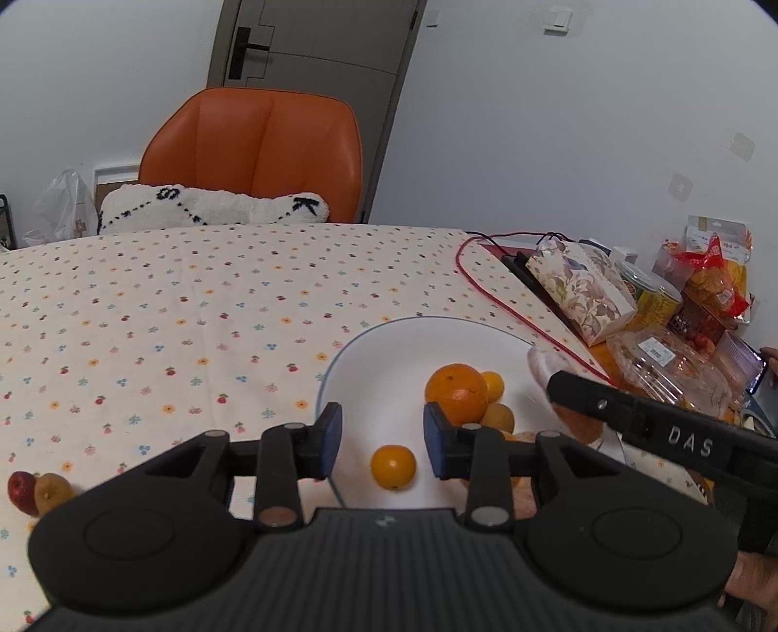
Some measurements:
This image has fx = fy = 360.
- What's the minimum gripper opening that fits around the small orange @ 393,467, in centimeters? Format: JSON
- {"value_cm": 2.5}
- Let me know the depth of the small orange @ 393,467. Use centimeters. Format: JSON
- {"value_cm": 17.9}
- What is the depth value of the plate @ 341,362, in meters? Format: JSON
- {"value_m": 0.213}
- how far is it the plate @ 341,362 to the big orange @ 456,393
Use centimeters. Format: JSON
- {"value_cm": 7.2}
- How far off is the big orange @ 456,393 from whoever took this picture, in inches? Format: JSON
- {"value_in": 8.5}
